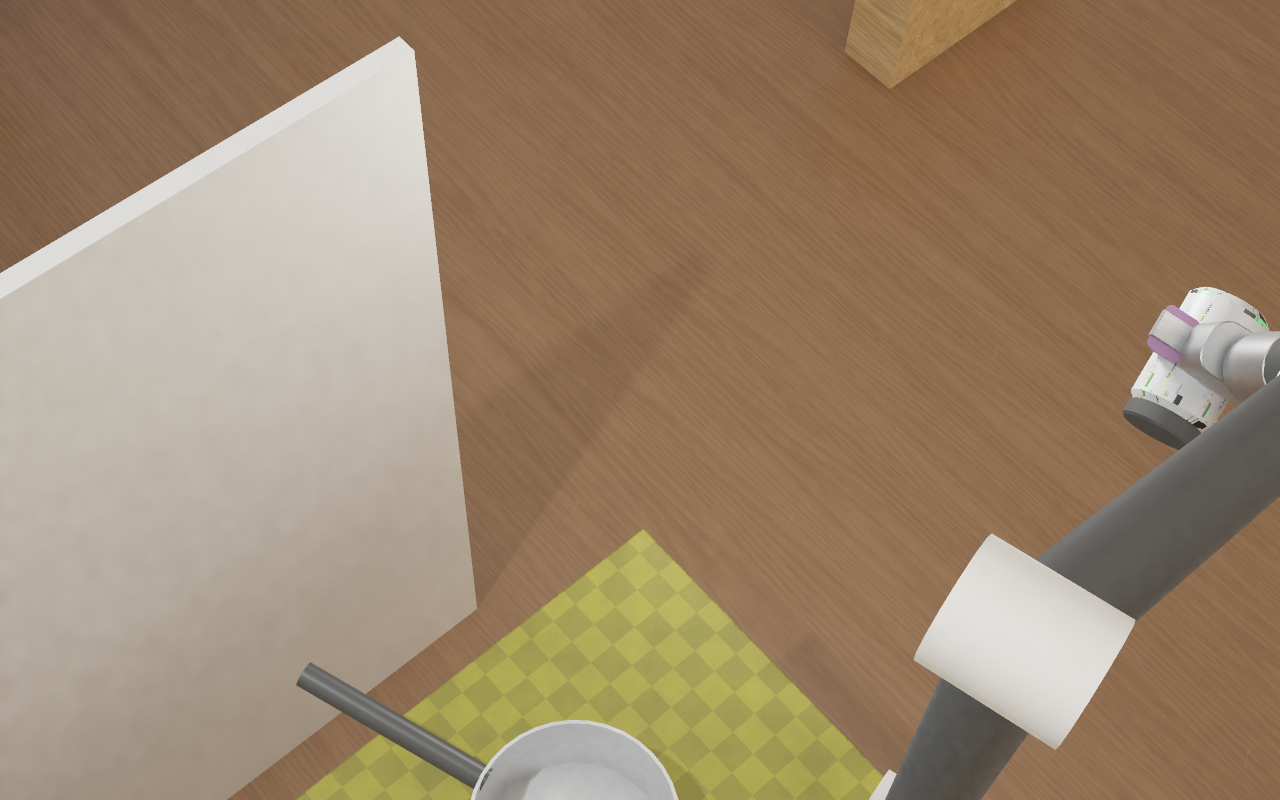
- Estimate depth: the spot at pixel [1134, 360].
[1] 5.6 feet
[2] 8.5 feet
- [2] 8.5 feet
- For this image, is the spot at pixel [183, 493] less than 7 feet away from the camera?
[1] No
[2] Yes
- [2] Yes
- Check which of the spot at pixel [530, 295] and the spot at pixel [1165, 365] is farther from the camera.
[1] the spot at pixel [1165, 365]
[2] the spot at pixel [530, 295]
- [2] the spot at pixel [530, 295]
- Checking: how far is the spot at pixel [857, 274] from my camera right now?
[1] 8.7 feet
[2] 15.2 feet
- [1] 8.7 feet
- Estimate how far from the lens the spot at pixel [1212, 282] is.
[1] 8.8 feet
[2] 18.3 feet
[3] 4.2 feet
- [1] 8.8 feet
- Tell me the distance from the viewpoint to the spot at pixel [565, 793].
[1] 2.5 feet
[2] 1.3 feet
[3] 4.7 feet
[4] 9.0 feet
- [3] 4.7 feet
